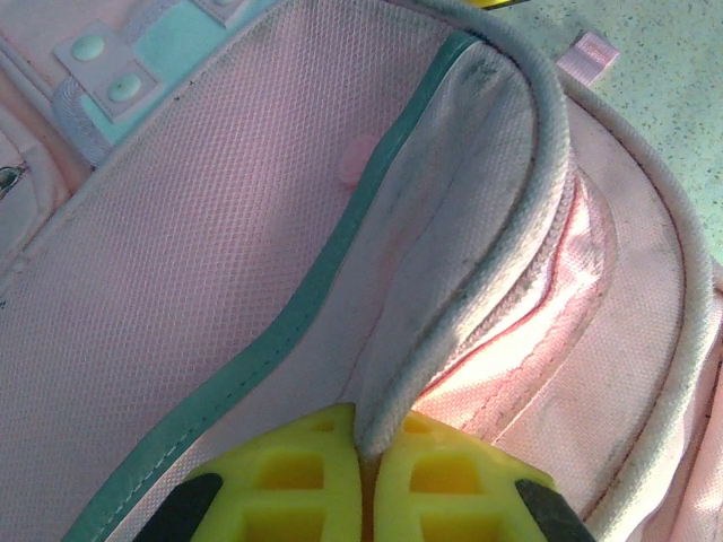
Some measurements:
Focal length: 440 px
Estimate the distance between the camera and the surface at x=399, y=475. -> 64 mm
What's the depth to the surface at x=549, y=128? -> 86 mm
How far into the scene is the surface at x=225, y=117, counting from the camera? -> 169 mm
